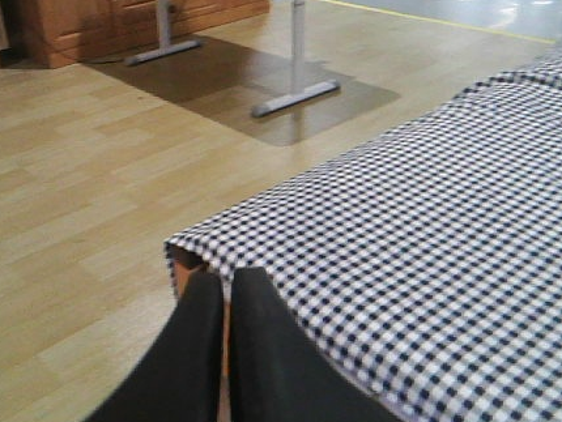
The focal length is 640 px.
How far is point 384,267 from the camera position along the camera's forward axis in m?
0.872

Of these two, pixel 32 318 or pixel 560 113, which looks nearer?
pixel 560 113

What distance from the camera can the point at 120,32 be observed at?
333.5 cm

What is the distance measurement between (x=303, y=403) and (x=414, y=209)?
0.947 metres

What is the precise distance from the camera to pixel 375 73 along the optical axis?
3.079 m

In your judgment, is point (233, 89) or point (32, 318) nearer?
point (32, 318)

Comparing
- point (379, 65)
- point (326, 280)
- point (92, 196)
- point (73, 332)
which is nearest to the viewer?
point (326, 280)

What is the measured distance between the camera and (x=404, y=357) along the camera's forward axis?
2.477ft

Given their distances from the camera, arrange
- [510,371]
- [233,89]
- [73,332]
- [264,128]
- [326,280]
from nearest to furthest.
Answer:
1. [510,371]
2. [326,280]
3. [73,332]
4. [264,128]
5. [233,89]

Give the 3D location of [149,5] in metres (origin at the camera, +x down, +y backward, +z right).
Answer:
(-1.117, -3.385, -0.709)

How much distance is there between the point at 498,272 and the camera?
2.839ft

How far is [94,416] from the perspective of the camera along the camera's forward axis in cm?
7.2

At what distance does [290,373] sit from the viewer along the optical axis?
0.272 feet

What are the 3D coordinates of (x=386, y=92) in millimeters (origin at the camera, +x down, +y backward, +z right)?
(-528, -2866, 470)

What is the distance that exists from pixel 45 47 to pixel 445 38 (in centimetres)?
214.2

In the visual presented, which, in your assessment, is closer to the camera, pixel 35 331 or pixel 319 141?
pixel 35 331

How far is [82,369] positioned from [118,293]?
261 mm

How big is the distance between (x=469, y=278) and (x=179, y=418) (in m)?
0.823

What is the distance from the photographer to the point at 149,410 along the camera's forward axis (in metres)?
0.074

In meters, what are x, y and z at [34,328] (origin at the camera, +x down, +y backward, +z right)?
(0.281, -1.525, -0.585)

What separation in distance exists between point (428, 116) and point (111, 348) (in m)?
0.861

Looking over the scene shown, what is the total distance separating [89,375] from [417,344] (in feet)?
2.895

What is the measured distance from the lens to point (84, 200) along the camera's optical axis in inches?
80.26
